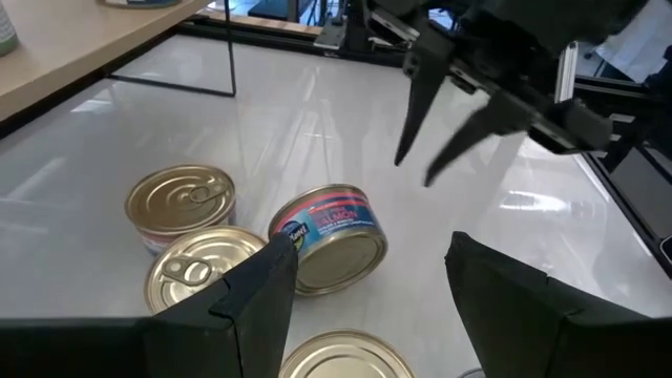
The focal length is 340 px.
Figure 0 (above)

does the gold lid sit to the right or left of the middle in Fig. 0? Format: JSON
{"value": "left"}

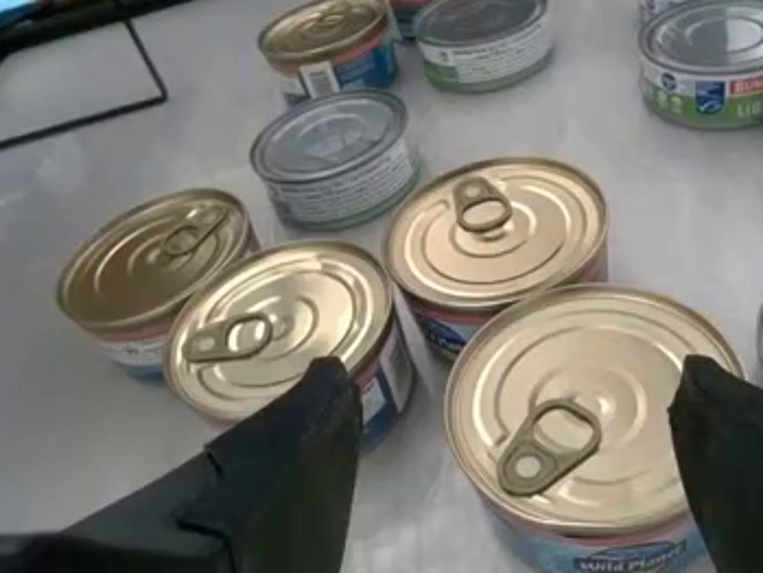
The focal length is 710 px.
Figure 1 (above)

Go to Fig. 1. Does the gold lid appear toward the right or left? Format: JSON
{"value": "right"}

